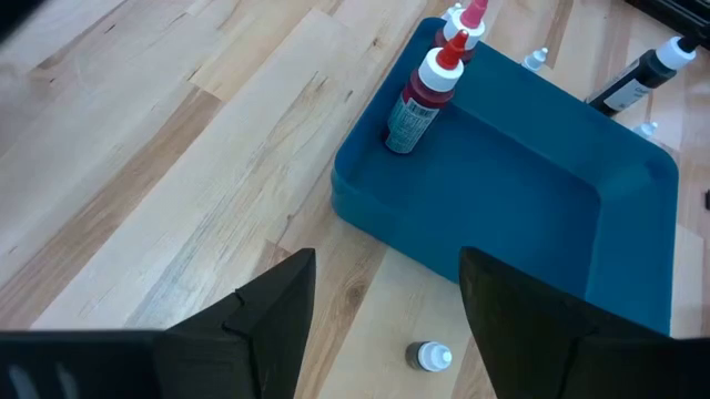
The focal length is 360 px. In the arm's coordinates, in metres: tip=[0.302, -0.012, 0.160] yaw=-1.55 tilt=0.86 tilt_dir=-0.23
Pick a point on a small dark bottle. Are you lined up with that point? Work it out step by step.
Small dark bottle: pixel (651, 70)
Going straight down, the gripper lands at: (307, 333)
Gap right in the image: about 0.301 m
Gap up in the image: about 0.238 m
Image right, in the arm's axes = (cos(yaw), sin(yaw)) = (cos(-1.55), sin(-1.55)) = (0.021, -1.000)
Image up, in the arm's axes = (-sin(yaw), cos(yaw)) = (1.000, 0.021)
Move = gap right * image right + gap up * image up = 0.301 * (0.021, -1.000) + 0.238 * (1.000, 0.021) = (0.244, -0.296) m
Goal = tip + move = (0.302, -0.012) + (0.244, -0.296) = (0.546, -0.308) m
Distance to move = sqrt(0.244^2 + (-0.296)^2) = 0.384 m
Lined up (within 0.02 m)? 0.384 >= 0.02, so no
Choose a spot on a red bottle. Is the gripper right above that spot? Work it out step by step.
Red bottle: pixel (427, 93)
Going straight down, the gripper lands at: (307, 333)
Gap right in the image: about 0.060 m
Gap up in the image: about 0.150 m
Image right, in the arm's axes = (cos(yaw), sin(yaw)) = (cos(-1.55), sin(-1.55)) = (0.021, -1.000)
Image up, in the arm's axes = (-sin(yaw), cos(yaw)) = (1.000, 0.021)
Move = gap right * image right + gap up * image up = 0.060 * (0.021, -1.000) + 0.150 * (1.000, 0.021) = (0.151, -0.057) m
Goal = tip + move = (0.302, -0.012) + (0.151, -0.057) = (0.453, -0.069) m
Distance to move = sqrt(0.151^2 + (-0.057)^2) = 0.161 m
Lined up (within 0.02 m)? 0.161 >= 0.02, so no
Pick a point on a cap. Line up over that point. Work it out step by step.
Cap: pixel (435, 356)
Going straight down, the gripper lands at: (307, 333)
Gap right in the image: about 0.076 m
Gap up in the image: about -0.017 m
Image right, in the arm's axes = (cos(yaw), sin(yaw)) = (cos(-1.55), sin(-1.55)) = (0.021, -1.000)
Image up, in the arm's axes = (-sin(yaw), cos(yaw)) = (1.000, 0.021)
Move = gap right * image right + gap up * image up = 0.076 * (0.021, -1.000) + (-0.017) * (1.000, 0.021) = (-0.015, -0.076) m
Goal = tip + move = (0.302, -0.012) + (-0.015, -0.076) = (0.287, -0.088) m
Distance to move = sqrt((-0.015)^2 + (-0.076)^2) = 0.077 m
Already lined up (within 0.02 m)? 0.077 >= 0.02, so no
